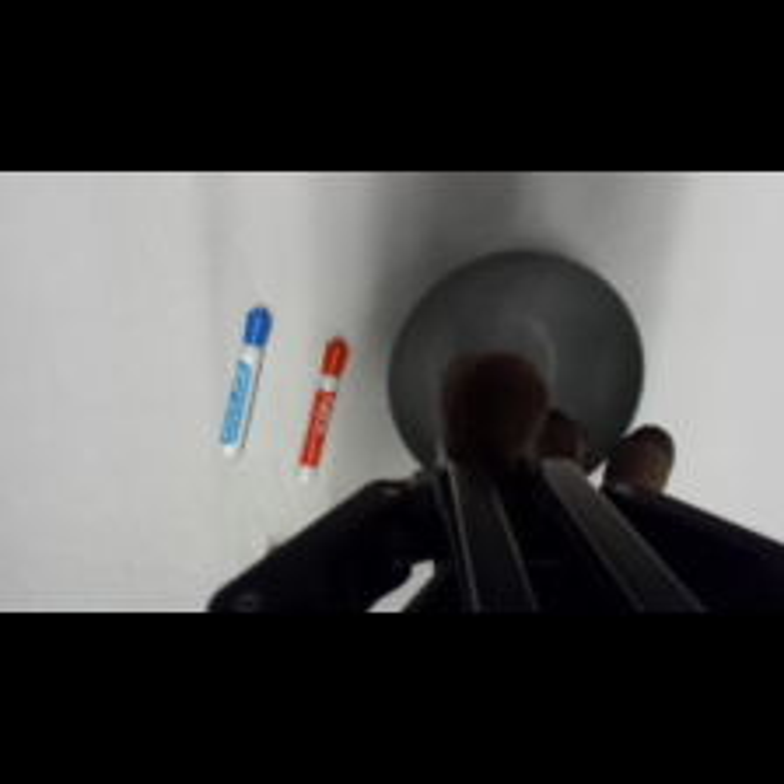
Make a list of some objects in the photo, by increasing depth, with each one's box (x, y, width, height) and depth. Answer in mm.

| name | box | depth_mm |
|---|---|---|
| gray bowl | [388, 252, 256, 220] | 324 |
| red marker | [298, 340, 52, 143] | 339 |
| blue marker | [220, 308, 53, 150] | 344 |

